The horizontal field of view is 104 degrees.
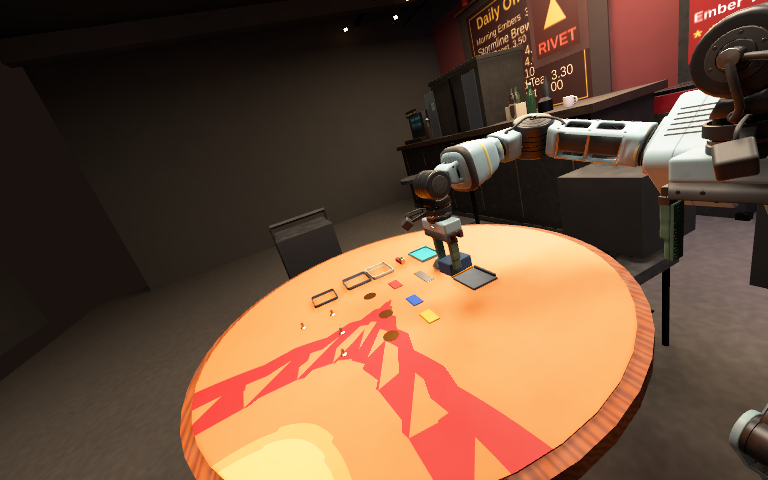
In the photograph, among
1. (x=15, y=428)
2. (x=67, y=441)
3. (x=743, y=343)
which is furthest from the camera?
(x=15, y=428)

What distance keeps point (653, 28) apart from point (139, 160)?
257.70 inches

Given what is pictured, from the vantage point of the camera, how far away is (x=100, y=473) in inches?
63.01

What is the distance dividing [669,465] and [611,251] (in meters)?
0.754

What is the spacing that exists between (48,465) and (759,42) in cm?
310.0

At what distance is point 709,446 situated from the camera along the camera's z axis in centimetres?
98.9

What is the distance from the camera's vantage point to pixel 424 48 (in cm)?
582.5

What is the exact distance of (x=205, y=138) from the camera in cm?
481.4

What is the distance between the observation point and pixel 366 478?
0.475 meters

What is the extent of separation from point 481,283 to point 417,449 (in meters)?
0.522

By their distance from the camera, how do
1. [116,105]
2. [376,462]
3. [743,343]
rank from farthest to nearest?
1. [116,105]
2. [743,343]
3. [376,462]

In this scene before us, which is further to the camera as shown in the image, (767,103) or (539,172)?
(539,172)

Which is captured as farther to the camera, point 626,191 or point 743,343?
point 743,343

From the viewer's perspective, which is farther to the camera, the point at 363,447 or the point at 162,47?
the point at 162,47

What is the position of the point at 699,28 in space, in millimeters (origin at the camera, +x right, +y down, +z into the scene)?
(2427, -1627, 2326)

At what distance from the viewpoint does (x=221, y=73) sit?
4.730 m

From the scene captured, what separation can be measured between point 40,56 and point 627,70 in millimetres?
6426

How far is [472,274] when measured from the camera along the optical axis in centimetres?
97.6

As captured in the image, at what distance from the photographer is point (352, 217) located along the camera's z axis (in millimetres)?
5939

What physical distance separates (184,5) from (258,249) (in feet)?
11.481

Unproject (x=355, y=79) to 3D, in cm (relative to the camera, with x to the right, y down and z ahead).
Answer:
(-51.6, -290.4, 547.2)

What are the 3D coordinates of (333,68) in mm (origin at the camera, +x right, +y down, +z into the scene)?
(-886, -3008, 5304)

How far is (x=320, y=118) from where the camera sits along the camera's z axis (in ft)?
17.655
